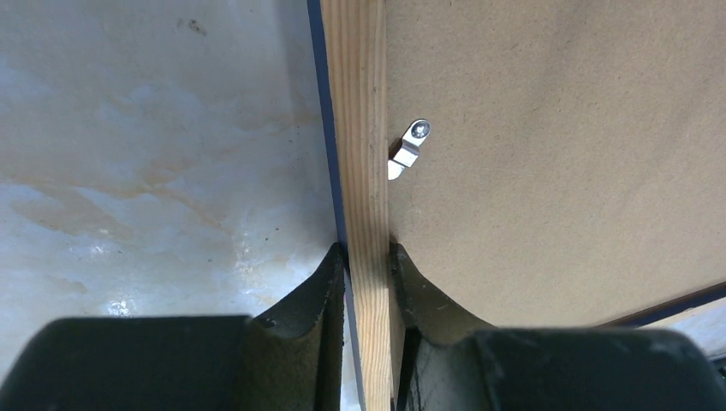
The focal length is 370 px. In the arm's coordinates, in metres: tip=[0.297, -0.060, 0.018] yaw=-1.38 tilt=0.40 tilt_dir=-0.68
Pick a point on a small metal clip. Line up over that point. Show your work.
Small metal clip: at (404, 156)
Going straight down, the gripper lands at: (369, 253)
Offset right in the picture ~ 0.014 m
Offset up in the picture ~ 0.041 m
Picture right, in the arm's axes = (cos(yaw), sin(yaw)) = (cos(-1.38), sin(-1.38)) = (0.190, -0.982)
Picture up, in the arm's axes = (-sin(yaw), cos(yaw)) = (0.982, 0.190)
Move = offset right * picture right + offset up * picture up = 0.014 * (0.190, -0.982) + 0.041 * (0.982, 0.190) = (0.043, -0.006) m
Goal = tip + move = (0.297, -0.060) + (0.043, -0.006) = (0.340, -0.066) m
Length of the move = sqrt(0.043**2 + (-0.006)**2) = 0.043 m
Lined up before moving (within 0.02 m)? 0.043 >= 0.02, so no
